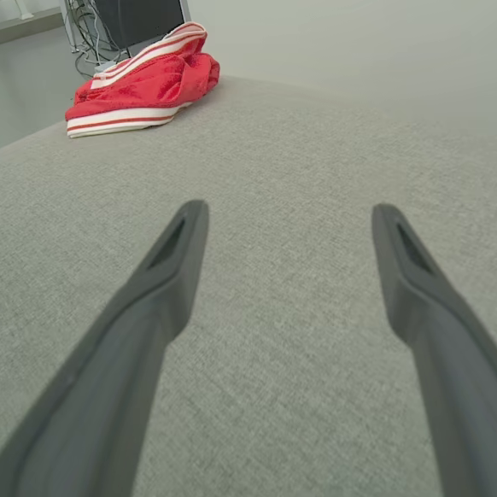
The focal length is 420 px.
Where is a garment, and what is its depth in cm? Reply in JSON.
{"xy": [136, 95], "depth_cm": 41.0}
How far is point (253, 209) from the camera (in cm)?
27.9
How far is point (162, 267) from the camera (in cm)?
8.4
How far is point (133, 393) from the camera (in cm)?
6.3
